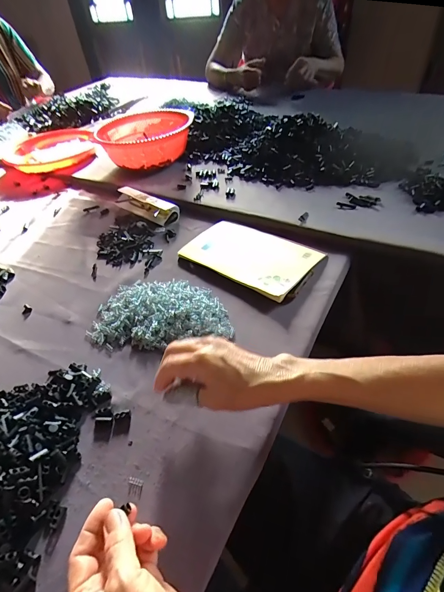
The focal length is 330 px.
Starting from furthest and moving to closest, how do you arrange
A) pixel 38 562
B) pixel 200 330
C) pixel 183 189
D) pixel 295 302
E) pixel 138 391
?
1. pixel 183 189
2. pixel 295 302
3. pixel 200 330
4. pixel 138 391
5. pixel 38 562

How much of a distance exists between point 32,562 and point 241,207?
1.921ft

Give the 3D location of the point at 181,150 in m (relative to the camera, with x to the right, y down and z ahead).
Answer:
(-0.098, -0.354, 0.815)

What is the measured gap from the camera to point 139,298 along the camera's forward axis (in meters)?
0.49

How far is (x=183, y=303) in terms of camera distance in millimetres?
472

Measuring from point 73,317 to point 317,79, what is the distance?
1257 millimetres

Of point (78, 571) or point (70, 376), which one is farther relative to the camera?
point (70, 376)

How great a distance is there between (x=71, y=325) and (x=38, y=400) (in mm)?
136

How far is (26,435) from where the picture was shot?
340mm

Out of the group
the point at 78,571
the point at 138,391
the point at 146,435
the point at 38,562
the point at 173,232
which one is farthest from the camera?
the point at 173,232

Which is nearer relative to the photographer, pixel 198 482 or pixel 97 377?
pixel 198 482

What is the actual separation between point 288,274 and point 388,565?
34.7cm

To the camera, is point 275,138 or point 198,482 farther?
point 275,138

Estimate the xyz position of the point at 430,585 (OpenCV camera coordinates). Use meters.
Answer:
(0.154, 0.213, 0.246)

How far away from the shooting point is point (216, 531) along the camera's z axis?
300 millimetres

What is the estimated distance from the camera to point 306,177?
0.71 metres

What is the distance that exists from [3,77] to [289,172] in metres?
1.52

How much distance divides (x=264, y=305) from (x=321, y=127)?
1.673 feet

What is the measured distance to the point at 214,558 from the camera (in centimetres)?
28.8

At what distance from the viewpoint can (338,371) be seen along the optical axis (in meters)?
0.32

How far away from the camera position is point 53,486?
32.0 cm

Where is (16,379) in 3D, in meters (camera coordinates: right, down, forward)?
(-0.262, 0.106, 0.427)

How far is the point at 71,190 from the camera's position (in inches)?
32.52
